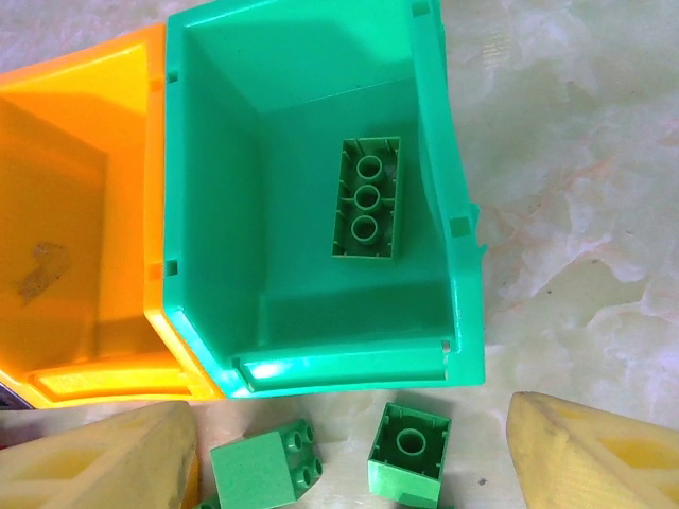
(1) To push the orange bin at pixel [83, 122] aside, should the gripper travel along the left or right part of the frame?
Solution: Left.
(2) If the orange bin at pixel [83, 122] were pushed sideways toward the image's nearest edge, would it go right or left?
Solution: Left.
